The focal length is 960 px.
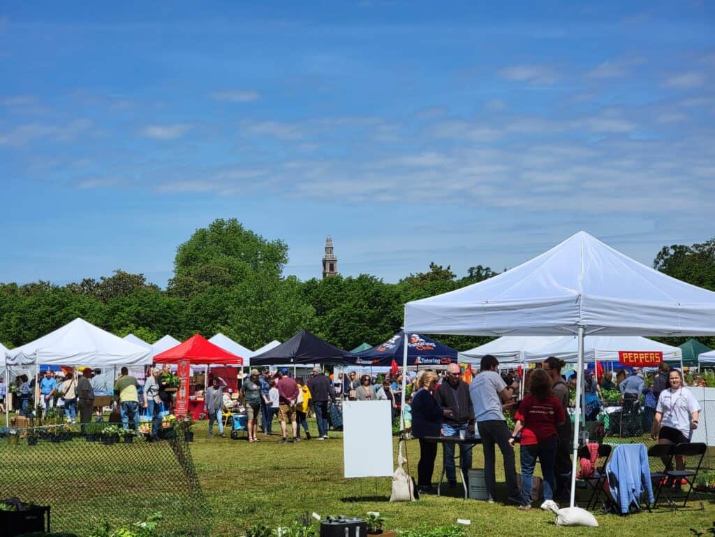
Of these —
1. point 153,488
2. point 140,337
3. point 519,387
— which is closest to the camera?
point 153,488

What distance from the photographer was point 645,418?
22.9 metres

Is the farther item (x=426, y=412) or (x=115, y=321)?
(x=115, y=321)

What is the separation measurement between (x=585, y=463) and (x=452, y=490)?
85.0 inches

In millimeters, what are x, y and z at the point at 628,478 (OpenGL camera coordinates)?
(2920, -2264, -10328)

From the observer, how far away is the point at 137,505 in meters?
9.28

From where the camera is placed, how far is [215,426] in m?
26.9

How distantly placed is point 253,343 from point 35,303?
16703 millimetres

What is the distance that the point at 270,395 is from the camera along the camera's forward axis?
72.9 feet

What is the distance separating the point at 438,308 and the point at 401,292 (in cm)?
6100

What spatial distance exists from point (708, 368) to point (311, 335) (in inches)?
1274

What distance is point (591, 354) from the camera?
2769 cm

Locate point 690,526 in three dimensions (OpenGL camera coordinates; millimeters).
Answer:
(3254, -2523, -9359)

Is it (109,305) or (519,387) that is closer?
(519,387)

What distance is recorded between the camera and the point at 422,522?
9469 millimetres

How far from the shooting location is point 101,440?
9859 millimetres

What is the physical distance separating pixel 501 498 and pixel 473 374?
2297 centimetres

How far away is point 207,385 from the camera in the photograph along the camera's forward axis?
1133 inches

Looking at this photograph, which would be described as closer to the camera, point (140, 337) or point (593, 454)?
point (593, 454)

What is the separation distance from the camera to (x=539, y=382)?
33.7ft

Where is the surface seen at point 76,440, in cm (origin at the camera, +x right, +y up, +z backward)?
(-273, -167, -930)

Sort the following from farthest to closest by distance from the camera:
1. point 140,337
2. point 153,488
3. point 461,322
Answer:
point 140,337 > point 461,322 > point 153,488

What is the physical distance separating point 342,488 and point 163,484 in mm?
3028
